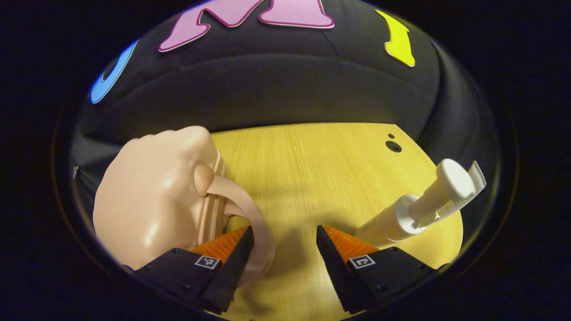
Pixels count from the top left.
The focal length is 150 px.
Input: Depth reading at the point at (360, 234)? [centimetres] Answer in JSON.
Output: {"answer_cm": 14.8}
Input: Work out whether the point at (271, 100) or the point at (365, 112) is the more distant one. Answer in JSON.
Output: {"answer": "point at (365, 112)"}
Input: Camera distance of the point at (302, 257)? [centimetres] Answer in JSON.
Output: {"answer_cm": 16.5}
